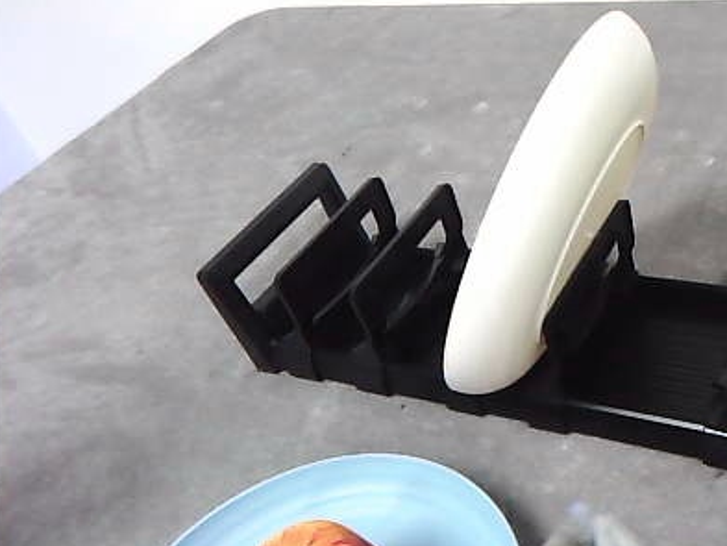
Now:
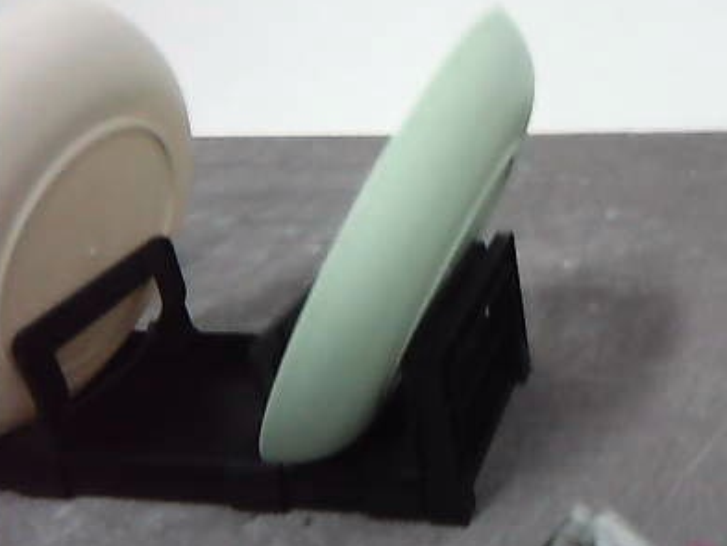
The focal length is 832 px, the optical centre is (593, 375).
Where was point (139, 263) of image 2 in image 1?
[609, 226]
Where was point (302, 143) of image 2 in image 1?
[664, 9]
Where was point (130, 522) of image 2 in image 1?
[620, 464]
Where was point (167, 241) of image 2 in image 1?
[626, 201]
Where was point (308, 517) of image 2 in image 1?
out of view
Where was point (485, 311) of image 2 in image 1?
out of view
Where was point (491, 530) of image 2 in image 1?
out of view
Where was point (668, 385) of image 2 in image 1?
out of view
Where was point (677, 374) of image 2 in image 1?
out of view
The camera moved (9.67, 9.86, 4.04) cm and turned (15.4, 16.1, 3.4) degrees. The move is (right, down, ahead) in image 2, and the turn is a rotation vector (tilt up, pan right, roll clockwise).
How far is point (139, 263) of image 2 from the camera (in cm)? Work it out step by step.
Same point in image 1: (609, 226)
Lens distortion: small
With the camera's turn undone = (609, 226) rotated by (-15.4, -16.1, -3.4) degrees = (368, 458)
Shift in x = 368 - 139 = 229 px
Pixels from centre = 368 - 593 = -225 px
Depth = (focal length * move right - pixels from centre * move ahead) / shift = (832 * 9.67 - (-225) * 4.04) / 229 = (8045.44 - (-909)) / 229 = 8954.44 / 229 = 39.1 cm
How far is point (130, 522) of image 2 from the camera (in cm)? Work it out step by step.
Same point in image 1: (620, 464)
Lens distortion: small
With the camera's turn undone = (620, 464) rotated by (-15.4, -16.1, -3.4) degrees = (387, 716)
Shift in x = 387 - 130 = 257 px
Pixels from centre = 387 - 593 = -206 px
Depth = (focal length * move right - pixels from centre * move ahead) / shift = (832 * 9.67 - (-206) * 4.04) / 257 = (8045.44 - (-832.24)) / 257 = 8877.68 / 257 = 34.5 cm
